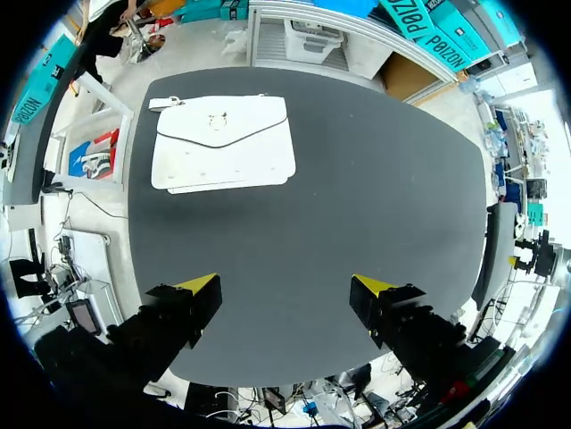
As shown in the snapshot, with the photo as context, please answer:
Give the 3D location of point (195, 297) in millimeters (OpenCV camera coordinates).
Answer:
(-44, 41, 78)

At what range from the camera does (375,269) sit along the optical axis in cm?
34.7

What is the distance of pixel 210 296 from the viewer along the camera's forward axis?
0.311ft

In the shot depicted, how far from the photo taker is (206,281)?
95 mm

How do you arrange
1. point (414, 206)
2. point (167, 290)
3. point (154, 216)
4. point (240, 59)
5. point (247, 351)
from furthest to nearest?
point (240, 59)
point (414, 206)
point (247, 351)
point (154, 216)
point (167, 290)

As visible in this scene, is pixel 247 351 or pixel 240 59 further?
pixel 240 59

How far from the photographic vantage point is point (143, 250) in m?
0.26

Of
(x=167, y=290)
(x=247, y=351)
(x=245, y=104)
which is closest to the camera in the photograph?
(x=167, y=290)

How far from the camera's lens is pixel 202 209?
284 millimetres

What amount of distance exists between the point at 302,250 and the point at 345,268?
96mm

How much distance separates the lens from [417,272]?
0.38 metres

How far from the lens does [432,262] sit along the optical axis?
15.21 inches

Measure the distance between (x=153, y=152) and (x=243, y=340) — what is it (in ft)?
1.28

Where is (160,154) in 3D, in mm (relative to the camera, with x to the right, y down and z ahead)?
(-172, -81, 210)

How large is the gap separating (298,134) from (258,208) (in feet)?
0.48

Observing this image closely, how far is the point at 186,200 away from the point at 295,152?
0.20 metres

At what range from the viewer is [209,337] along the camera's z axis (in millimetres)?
290

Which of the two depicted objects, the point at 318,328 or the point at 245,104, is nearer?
the point at 245,104

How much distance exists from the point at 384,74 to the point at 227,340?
1738mm

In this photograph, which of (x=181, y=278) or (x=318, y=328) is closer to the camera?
(x=181, y=278)

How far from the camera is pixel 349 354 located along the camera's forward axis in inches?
13.83

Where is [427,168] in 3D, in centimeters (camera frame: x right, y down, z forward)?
(36.2, -11.2, 37.0)

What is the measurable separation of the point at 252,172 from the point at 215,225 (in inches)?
4.46
